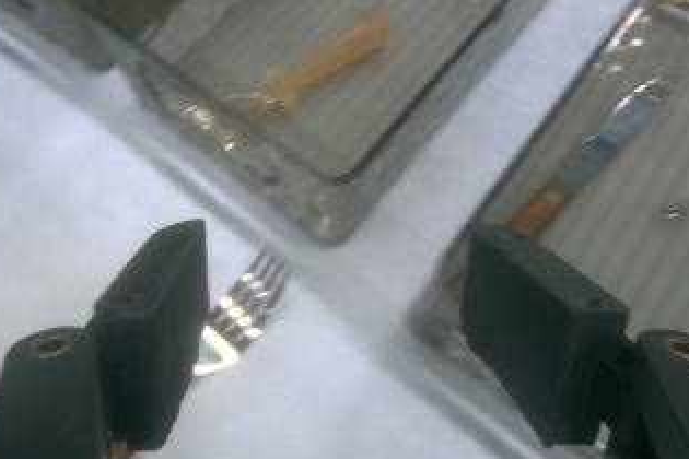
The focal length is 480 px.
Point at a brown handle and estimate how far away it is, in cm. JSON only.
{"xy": [368, 36], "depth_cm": 27.0}
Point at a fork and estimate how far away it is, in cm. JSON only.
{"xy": [239, 313], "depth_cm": 23.0}
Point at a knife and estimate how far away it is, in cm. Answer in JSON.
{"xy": [628, 116], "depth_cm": 26.0}
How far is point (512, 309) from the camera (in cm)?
8.3
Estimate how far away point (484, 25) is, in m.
0.194
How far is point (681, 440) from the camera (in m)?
0.052
